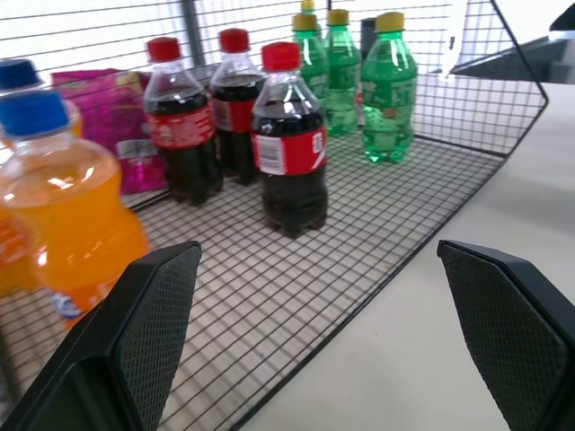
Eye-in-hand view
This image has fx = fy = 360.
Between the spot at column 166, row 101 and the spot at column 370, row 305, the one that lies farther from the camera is the spot at column 166, row 101.
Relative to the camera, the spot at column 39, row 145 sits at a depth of 16cm.
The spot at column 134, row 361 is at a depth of 6cm.
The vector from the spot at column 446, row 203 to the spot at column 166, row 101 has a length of 28cm.
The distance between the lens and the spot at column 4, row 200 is 16cm.
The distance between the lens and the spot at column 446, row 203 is 34cm.
